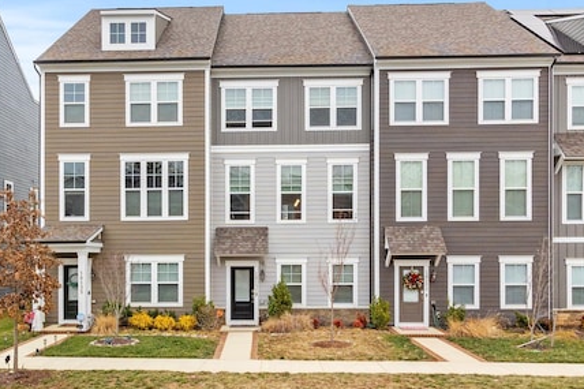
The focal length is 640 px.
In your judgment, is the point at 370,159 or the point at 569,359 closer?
the point at 569,359

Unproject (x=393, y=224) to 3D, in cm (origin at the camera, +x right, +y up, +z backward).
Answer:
(352, -104, -2248)

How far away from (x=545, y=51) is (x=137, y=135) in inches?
568

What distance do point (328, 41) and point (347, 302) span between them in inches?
386

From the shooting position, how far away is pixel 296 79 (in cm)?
2281

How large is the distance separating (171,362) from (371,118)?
38.5 feet

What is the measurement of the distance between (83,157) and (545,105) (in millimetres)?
16233

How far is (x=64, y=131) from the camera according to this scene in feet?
72.8

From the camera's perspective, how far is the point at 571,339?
65.5 ft

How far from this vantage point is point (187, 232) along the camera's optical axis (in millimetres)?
22157

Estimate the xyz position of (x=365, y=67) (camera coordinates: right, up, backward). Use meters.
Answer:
(2.57, 4.50, -22.66)

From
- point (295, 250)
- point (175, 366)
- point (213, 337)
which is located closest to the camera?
point (175, 366)

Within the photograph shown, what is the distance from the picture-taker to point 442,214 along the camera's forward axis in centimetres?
2261

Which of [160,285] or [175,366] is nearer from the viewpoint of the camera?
[175,366]

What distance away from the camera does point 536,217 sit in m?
22.6

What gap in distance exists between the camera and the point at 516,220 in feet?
74.3

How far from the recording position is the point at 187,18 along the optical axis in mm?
25442

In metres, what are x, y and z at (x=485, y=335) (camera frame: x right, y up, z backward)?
(5.99, -4.37, -20.39)

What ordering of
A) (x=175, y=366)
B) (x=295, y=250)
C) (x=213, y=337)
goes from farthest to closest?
(x=295, y=250)
(x=213, y=337)
(x=175, y=366)

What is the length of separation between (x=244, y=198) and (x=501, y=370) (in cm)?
1091

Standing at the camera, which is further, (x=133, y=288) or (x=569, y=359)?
(x=133, y=288)

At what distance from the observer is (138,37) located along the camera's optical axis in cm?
2299

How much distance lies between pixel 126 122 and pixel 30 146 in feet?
46.6
